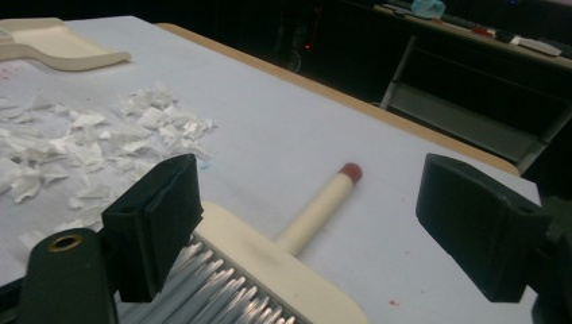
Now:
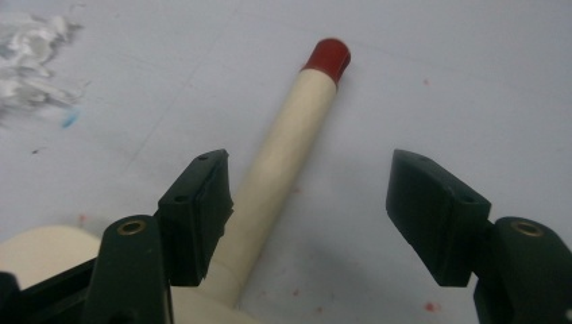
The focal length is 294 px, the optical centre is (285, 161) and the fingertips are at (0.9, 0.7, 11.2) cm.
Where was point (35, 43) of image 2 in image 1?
[197, 128]
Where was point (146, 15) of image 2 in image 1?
[252, 130]
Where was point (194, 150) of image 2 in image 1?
[271, 198]
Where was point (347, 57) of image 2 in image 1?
[360, 174]
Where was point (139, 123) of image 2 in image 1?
[242, 178]
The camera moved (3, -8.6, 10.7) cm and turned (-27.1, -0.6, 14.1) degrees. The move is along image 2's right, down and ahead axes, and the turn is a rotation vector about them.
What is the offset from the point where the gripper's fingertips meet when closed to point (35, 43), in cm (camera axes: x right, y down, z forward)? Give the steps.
Match in image 1: (197, 128)
Lens distortion: small
With the camera's turn undone = (197, 128) rotated by (27.1, 0.6, -14.1) degrees = (161, -3)
Shift in x = 161 - 35 = 126 px
Pixels from centre = 161 - 285 = -124 px
Depth = (focal length * move right - pixels from centre * move ahead) / shift = (294 * 3 - (-124) * 10.7) / 126 = (882 - (-1326.8)) / 126 = 2208.8 / 126 = 17.5 cm
Right of the camera = (x - centre x) * depth / focal length = (35 - 285) * 17.5 / 294 = -14.9 cm
Down from the camera = (y - centre y) * depth / focal length = (43 - 161) * 17.5 / 294 = -7.0 cm
From the fingertips = (right, down, depth) - fingertips = (-14.9, -7.0, 17.5) - (0.9, 0.7, 11.2) = (-15.8, -7.7, 6.3) cm
Would the fingertips close on that exact spot? no
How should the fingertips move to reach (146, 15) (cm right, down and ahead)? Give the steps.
Match in image 1: (252, 130)
Lens distortion: small
With the camera's turn undone = (252, 130) rotated by (27.1, 0.6, -14.1) degrees = (223, -18)
Shift in x = 223 - 146 = 77 px
Pixels from centre = 223 - 285 = -62 px
Depth = (focal length * move right - pixels from centre * move ahead) / shift = (294 * 3 - (-62) * 10.7) / 77 = (882 - (-663.4)) / 77 = 1545.4 / 77 = 20.1 cm
Right of the camera: about -9.6 cm
Down from the camera: about -10.1 cm
From the fingertips = (right, down, depth) - fingertips = (-9.6, -10.1, 20.1) - (0.9, 0.7, 11.2) = (-10.5, -10.8, 8.9) cm
Would the fingertips close on that exact spot? no
